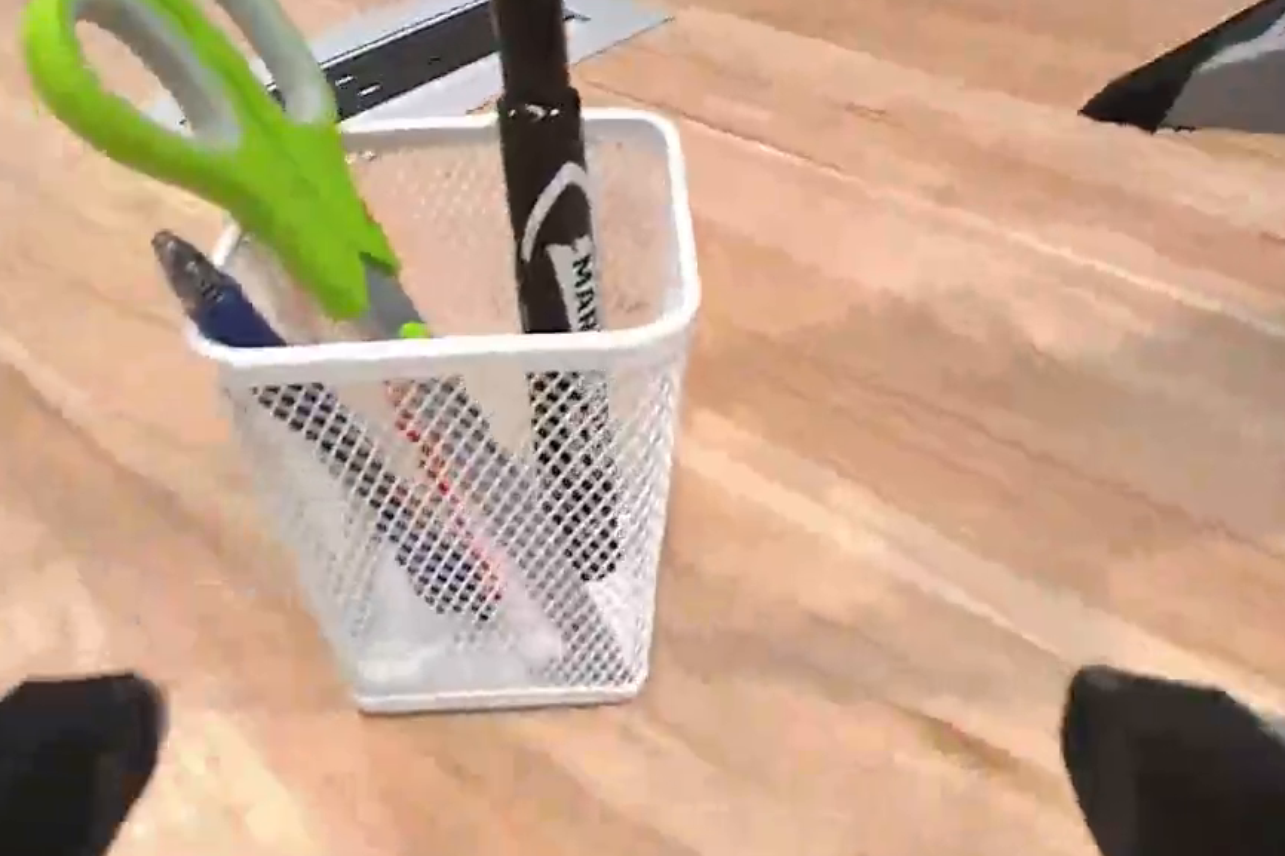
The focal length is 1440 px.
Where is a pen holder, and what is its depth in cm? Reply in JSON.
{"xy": [466, 491], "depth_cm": 27.9}
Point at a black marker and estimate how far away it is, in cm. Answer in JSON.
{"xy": [546, 175], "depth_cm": 29.8}
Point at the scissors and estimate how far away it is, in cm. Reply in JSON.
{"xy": [255, 144], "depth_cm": 29.6}
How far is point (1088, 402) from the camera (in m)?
0.42
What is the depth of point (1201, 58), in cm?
22.9
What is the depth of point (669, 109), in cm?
59.6
